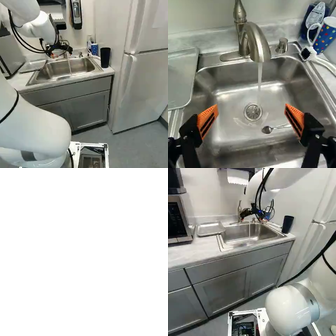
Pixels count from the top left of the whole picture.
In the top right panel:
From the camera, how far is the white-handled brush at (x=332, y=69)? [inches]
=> 14.3in
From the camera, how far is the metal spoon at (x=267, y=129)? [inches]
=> 18.4in
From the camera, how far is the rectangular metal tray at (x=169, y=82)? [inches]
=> 14.5in
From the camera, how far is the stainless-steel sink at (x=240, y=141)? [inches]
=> 17.5in
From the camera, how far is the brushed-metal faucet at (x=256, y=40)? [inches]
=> 7.5in
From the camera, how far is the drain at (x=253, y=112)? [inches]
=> 20.4in
